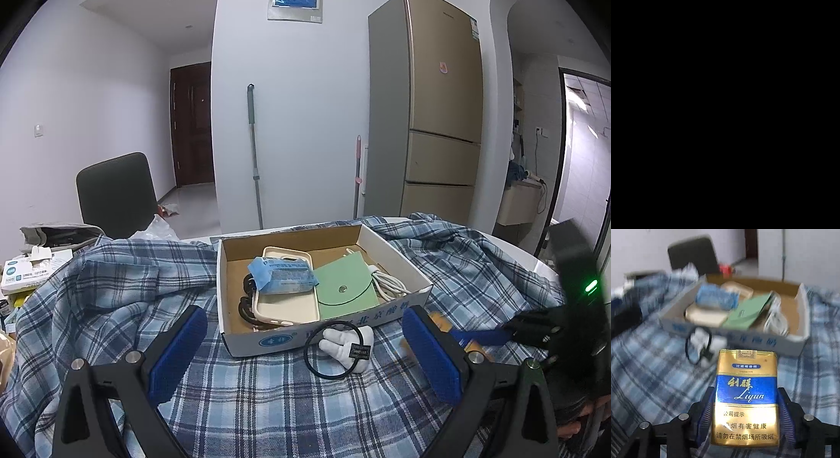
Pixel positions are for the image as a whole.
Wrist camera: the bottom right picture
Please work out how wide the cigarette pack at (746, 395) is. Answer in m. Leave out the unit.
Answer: 0.049
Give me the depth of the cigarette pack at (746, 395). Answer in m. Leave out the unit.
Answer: 0.106
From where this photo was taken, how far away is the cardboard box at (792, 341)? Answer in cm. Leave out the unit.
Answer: 16.4
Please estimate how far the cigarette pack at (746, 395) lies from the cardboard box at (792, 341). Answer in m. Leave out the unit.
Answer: 0.096
